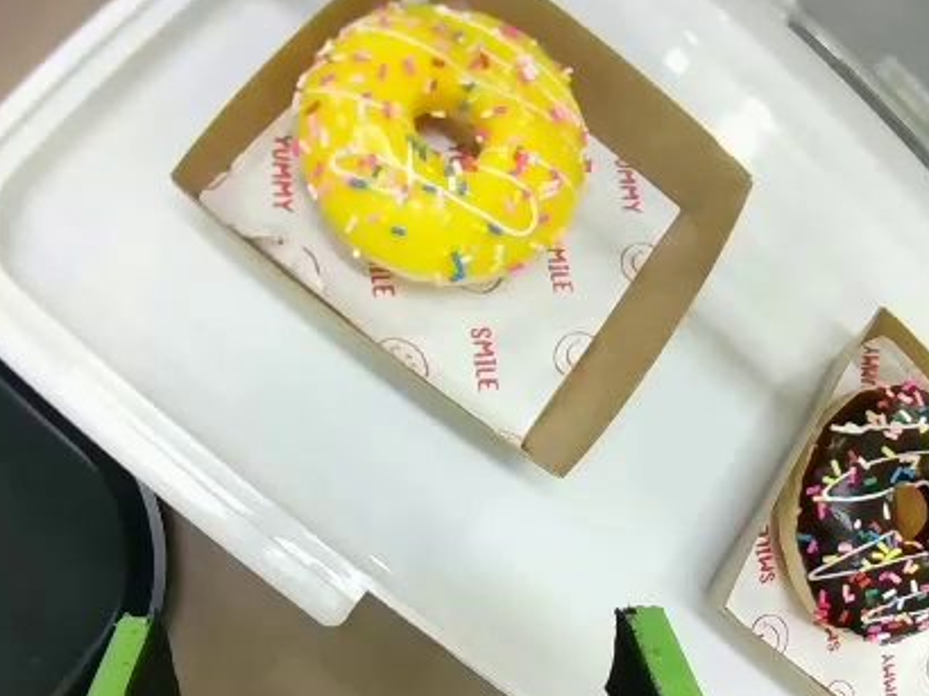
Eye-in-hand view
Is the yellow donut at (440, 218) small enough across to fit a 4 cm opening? nope
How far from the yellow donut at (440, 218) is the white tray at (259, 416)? ~7.8 cm
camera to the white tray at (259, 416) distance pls ~23.7 cm
